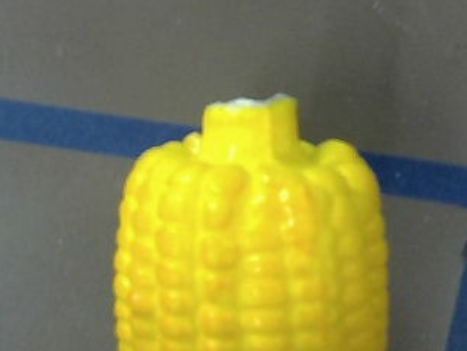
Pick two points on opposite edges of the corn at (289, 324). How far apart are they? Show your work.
Physical span ≈ 4.9 cm
Opposite edges: (116, 324), (388, 324)
Span in pixels = 388 - 116 = 272 px
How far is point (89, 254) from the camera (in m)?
0.18
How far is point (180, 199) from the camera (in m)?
0.12
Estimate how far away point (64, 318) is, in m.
0.18
